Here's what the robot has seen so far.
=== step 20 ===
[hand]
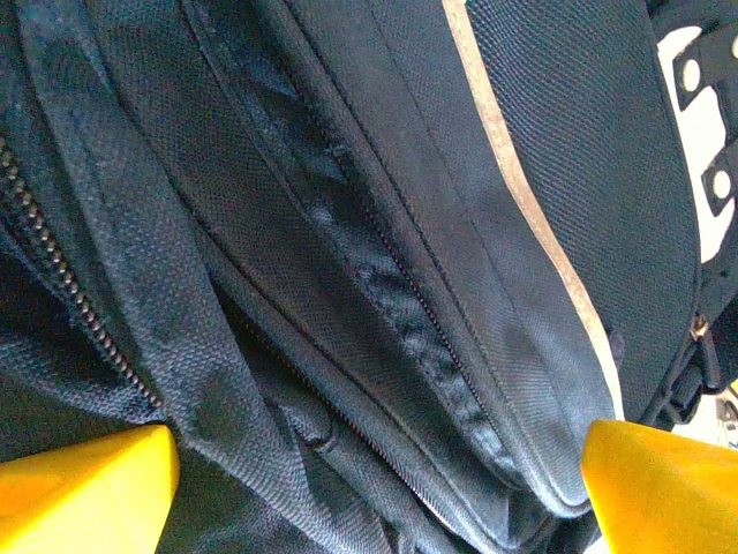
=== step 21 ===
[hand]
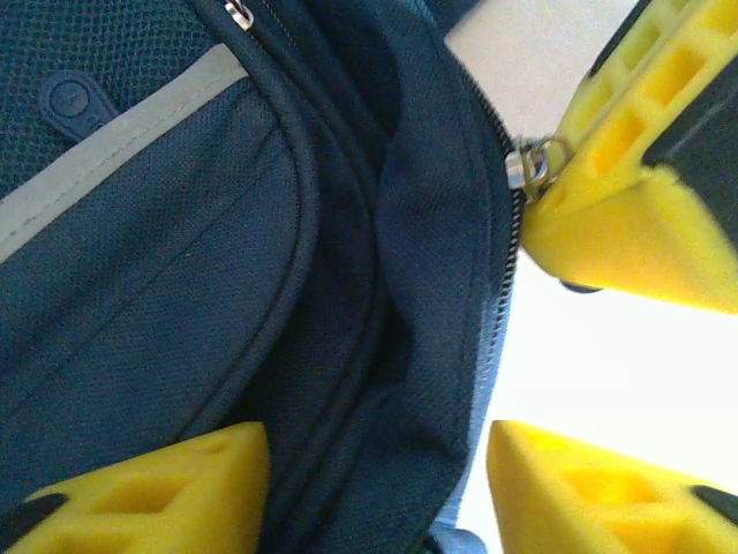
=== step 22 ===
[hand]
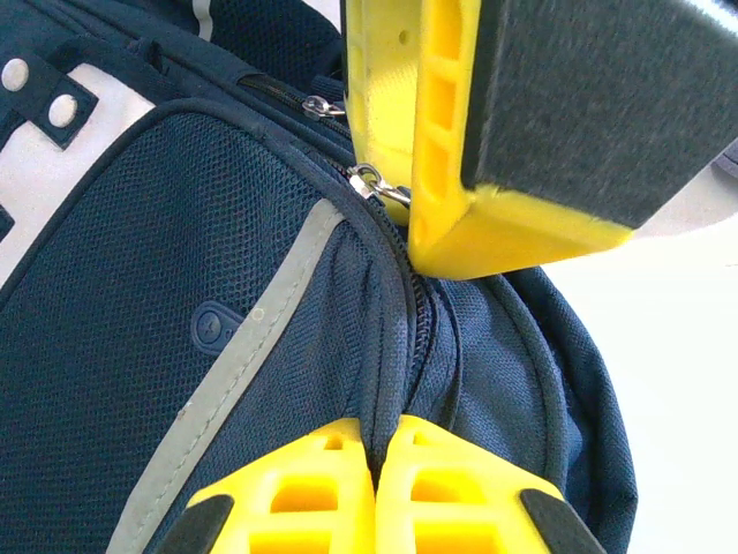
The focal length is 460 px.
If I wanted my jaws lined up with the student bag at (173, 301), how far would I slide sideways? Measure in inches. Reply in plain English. 2 in left.
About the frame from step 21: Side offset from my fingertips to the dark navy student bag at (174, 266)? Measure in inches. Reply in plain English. Just about 2 in left.
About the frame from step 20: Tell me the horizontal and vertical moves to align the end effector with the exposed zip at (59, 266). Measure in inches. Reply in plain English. Move 2 in left and 2 in up to align with the exposed zip at (59, 266).
